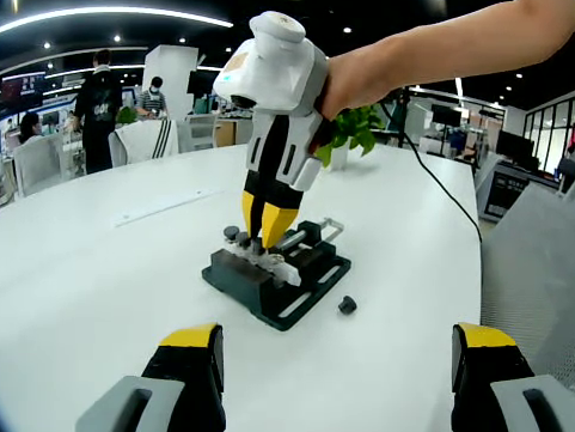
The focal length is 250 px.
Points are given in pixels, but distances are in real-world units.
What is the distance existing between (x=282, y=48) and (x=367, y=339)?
0.861ft

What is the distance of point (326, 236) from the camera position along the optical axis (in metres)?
0.42

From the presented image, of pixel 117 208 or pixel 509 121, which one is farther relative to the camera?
pixel 509 121

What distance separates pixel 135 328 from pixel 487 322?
42.1 cm

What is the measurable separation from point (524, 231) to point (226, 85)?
446 millimetres

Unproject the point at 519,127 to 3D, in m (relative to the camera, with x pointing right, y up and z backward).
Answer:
(5.938, 2.436, -4.215)

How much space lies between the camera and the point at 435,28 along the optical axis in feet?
0.48

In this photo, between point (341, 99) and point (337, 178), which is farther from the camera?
point (337, 178)

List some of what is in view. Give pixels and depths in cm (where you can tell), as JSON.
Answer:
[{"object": "grey mesh chair", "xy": [563, 288]}, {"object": "vise", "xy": [279, 278], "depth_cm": 25.5}, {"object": "loose stopper", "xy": [347, 304], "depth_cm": 25.3}]

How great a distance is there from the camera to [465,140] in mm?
3875

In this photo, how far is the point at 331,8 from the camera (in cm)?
323.2

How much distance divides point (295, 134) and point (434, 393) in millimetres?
257

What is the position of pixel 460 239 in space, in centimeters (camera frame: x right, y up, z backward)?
(33.9, -4.8, -41.2)

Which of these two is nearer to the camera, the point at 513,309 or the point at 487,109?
the point at 513,309

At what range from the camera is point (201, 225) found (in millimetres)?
443

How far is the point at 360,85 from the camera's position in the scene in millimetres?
186

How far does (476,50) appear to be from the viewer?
0.13 metres

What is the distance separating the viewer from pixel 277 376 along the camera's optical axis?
184mm
